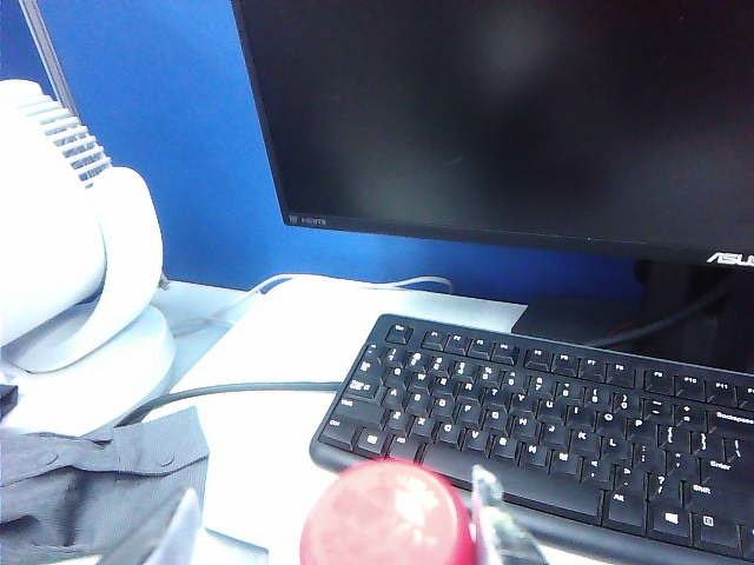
### Side of the grey cloth seen at 93,471 with respect to the end effector: left or right? Answer in a sentence.
To center on the grey cloth seen at 93,471, the arm must translate left.

### Quick one: fingertip distance to the white fan seen at 72,259, in mm? Answer in a sentence.
The distance separating the white fan seen at 72,259 from the fingertips is 419 mm.

### Tell me how far into the scene the grey cloth seen at 93,471 sits, measured from the camera. Give it in mm. Answer in a sentence.
The grey cloth seen at 93,471 sits 366 mm from the camera.

